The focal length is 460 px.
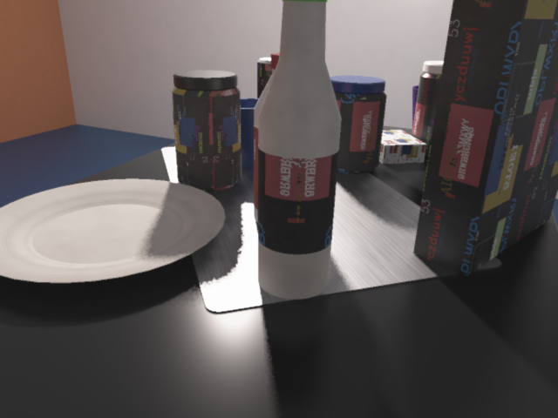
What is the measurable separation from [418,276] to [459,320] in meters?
0.061

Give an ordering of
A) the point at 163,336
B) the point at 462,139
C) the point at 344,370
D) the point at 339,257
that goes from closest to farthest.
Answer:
the point at 344,370 → the point at 163,336 → the point at 462,139 → the point at 339,257

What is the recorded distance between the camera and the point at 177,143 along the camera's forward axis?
56.1cm

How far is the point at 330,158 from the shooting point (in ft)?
1.074

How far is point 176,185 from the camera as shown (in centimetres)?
54.5

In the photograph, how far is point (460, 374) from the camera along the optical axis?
0.962 feet

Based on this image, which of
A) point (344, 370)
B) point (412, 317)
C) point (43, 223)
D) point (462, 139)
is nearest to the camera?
point (344, 370)

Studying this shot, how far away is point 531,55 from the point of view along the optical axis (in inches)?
13.68

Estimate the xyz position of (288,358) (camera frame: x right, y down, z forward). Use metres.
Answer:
(0.006, 0.098, 0.303)

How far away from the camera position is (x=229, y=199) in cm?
54.9

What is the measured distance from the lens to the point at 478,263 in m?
0.409

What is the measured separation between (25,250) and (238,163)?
0.861 feet

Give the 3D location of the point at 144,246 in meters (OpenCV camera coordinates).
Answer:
(-0.125, 0.034, 0.429)

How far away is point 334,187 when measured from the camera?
34.4 centimetres

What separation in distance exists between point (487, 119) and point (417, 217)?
0.590ft

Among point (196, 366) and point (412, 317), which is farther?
point (412, 317)

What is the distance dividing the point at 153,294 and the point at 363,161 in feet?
1.214

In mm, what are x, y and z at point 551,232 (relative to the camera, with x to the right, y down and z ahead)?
(290, 25, 491)

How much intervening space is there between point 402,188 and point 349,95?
14.1 centimetres

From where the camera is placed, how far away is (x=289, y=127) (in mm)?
310

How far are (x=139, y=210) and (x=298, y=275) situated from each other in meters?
0.231

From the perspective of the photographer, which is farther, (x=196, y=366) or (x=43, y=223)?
(x=43, y=223)
